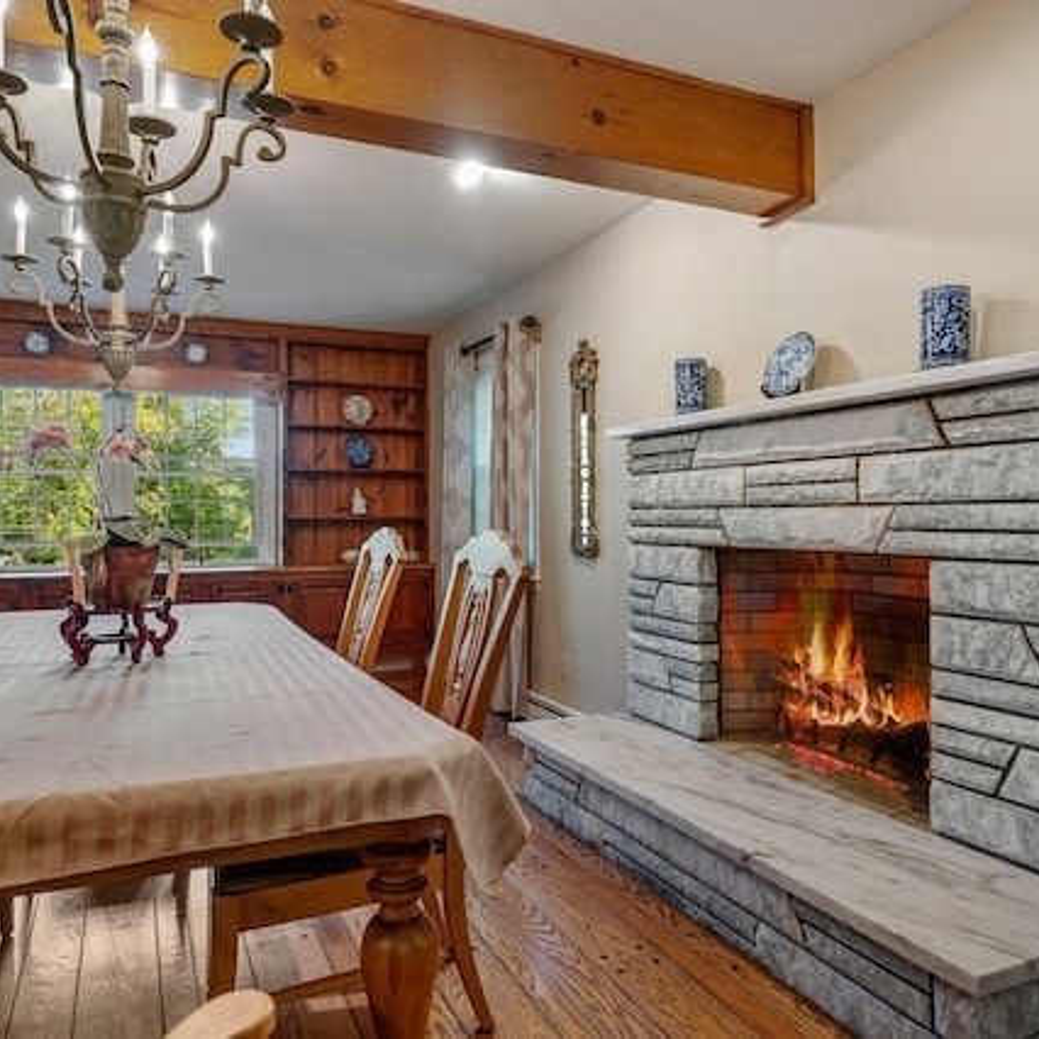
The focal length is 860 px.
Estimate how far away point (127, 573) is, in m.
2.049
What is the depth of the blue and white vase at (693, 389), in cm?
312.3
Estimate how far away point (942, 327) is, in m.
2.129
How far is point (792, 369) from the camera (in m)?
2.707
